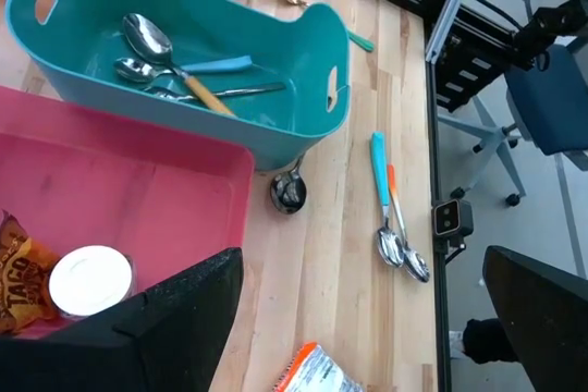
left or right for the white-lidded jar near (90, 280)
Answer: left
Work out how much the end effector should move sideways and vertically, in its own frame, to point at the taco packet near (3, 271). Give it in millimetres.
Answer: left by 207 mm; down by 57 mm
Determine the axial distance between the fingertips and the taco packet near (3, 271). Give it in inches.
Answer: 3.3 in
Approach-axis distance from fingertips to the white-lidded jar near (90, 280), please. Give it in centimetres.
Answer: 9.2 cm
